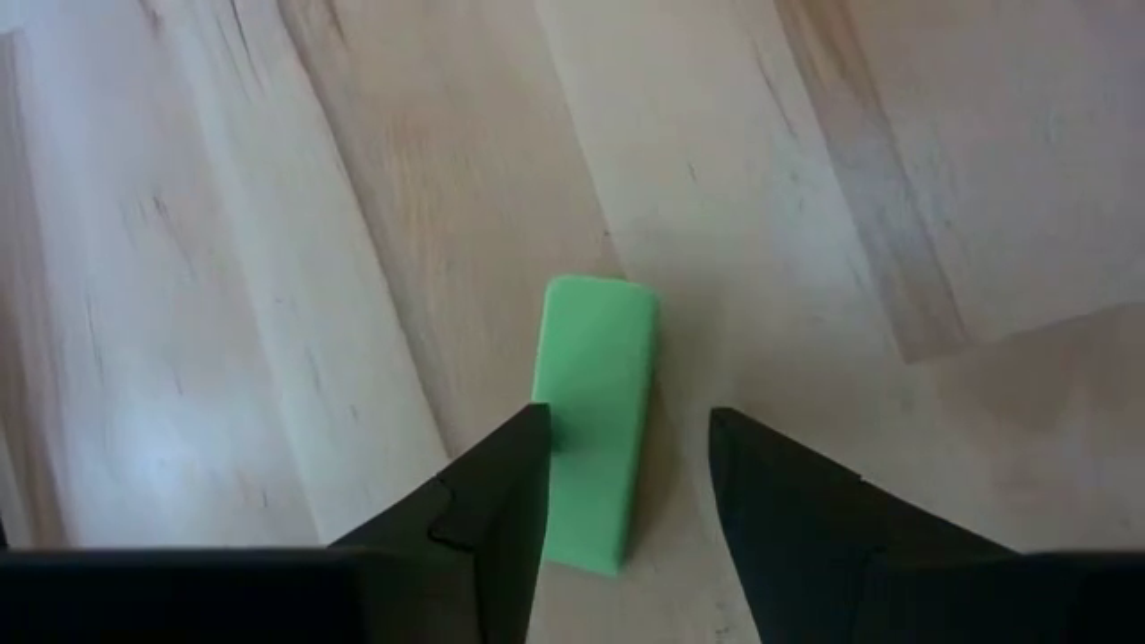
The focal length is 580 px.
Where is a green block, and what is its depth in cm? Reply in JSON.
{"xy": [598, 324], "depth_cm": 10.9}
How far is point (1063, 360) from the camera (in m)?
0.098
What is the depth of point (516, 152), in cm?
12.1
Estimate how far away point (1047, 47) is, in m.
0.098
